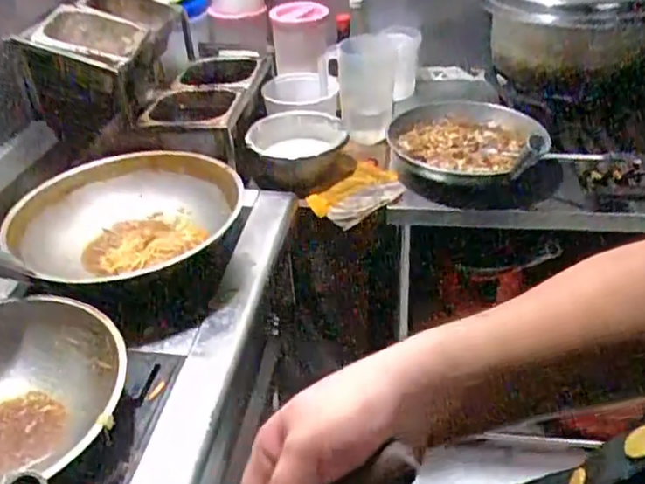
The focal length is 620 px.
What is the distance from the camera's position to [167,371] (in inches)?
30.56

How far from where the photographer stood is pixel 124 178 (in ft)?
3.295

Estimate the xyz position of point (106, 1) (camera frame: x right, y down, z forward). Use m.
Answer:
(-0.409, -0.455, 1.171)

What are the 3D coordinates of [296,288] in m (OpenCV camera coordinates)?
(-0.048, 0.087, 1.156)

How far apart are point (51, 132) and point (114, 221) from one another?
25.3cm

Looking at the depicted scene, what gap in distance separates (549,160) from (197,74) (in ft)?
2.483

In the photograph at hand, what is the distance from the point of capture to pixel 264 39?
4.268ft

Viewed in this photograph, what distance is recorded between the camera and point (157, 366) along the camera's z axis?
2.574 feet

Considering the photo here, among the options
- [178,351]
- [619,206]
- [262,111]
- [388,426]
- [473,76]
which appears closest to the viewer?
[388,426]

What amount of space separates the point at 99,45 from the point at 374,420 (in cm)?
106.7

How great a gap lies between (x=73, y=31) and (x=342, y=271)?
671 millimetres

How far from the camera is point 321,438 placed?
31.4 cm

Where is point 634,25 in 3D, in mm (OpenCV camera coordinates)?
(614, -425, 1218)

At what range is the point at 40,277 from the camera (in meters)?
0.774

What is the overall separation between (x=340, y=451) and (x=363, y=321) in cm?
88.7

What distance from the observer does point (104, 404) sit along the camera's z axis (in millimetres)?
667

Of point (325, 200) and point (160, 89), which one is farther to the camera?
point (160, 89)

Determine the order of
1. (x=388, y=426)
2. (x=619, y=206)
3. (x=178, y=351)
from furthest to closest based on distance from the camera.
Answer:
(x=619, y=206), (x=178, y=351), (x=388, y=426)

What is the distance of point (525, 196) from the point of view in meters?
1.078

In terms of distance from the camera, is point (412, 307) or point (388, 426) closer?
point (388, 426)

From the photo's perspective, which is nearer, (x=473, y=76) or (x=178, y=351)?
(x=178, y=351)

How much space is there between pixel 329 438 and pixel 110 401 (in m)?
0.410

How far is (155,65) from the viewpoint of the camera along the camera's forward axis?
123.1 centimetres
